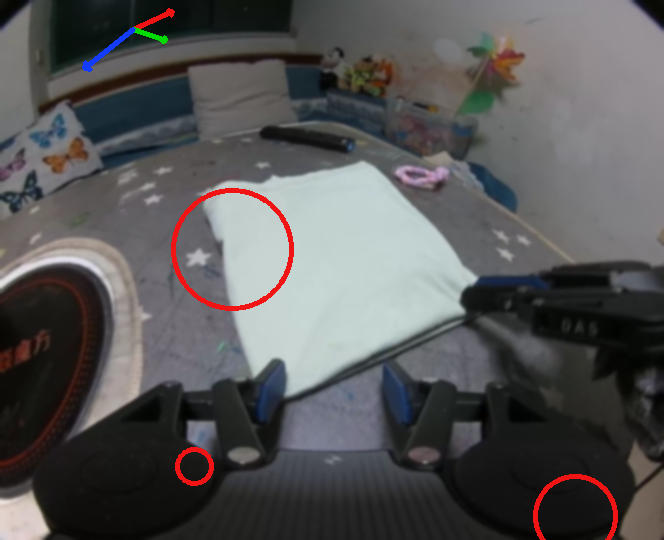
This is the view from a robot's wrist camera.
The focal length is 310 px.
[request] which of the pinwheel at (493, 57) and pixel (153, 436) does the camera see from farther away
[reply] the pinwheel at (493, 57)
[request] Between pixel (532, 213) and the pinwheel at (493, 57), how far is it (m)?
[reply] 0.769 m
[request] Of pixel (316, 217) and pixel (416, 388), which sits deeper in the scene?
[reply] pixel (316, 217)
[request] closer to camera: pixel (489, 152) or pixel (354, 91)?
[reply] pixel (489, 152)
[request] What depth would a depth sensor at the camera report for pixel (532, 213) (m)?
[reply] 1.260 m
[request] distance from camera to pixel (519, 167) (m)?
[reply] 1.212 m
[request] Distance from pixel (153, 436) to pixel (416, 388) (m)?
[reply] 0.089 m
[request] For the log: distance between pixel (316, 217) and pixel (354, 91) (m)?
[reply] 1.856 m
